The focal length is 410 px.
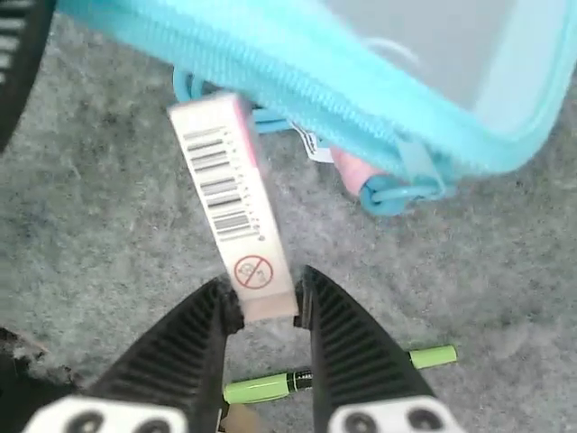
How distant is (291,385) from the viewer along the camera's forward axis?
0.250 meters

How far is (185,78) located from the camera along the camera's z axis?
0.183 meters

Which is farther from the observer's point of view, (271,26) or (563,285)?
(563,285)

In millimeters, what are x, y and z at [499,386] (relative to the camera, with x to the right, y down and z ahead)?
(127, 106, 255)

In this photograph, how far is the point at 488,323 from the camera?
236 mm

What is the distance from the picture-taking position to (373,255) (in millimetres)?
219

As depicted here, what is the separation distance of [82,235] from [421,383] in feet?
0.628

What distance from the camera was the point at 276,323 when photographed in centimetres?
23.6

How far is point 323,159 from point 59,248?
14.7 centimetres

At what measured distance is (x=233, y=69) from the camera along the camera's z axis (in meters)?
0.093

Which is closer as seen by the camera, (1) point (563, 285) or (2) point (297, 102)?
(2) point (297, 102)

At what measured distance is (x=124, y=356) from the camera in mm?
89

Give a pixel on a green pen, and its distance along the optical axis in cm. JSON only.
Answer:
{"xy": [271, 387], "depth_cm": 25.0}

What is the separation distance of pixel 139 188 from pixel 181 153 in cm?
2.9

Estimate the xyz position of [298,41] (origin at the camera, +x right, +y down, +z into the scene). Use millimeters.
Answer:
(0, -41, 95)

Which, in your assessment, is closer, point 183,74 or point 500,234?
point 183,74

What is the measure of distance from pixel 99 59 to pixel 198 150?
0.391 ft

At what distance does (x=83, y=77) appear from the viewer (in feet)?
0.602
